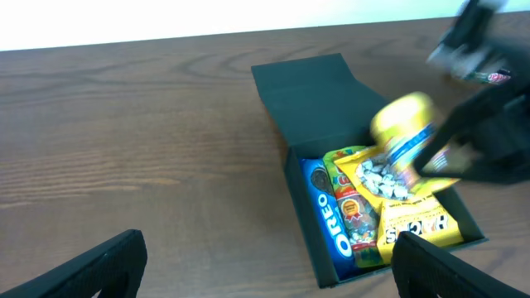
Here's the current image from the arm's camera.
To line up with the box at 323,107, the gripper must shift right.
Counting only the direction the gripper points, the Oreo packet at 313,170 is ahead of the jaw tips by 26.9 cm.
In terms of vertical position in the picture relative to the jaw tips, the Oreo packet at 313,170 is further up.
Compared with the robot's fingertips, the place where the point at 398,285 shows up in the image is lower.
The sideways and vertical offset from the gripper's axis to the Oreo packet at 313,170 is 6.8 cm to the right and 12.8 cm down.
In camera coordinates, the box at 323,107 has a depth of 45.8 cm.
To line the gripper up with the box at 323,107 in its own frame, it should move 9.6 cm to the right and 6.5 cm down.
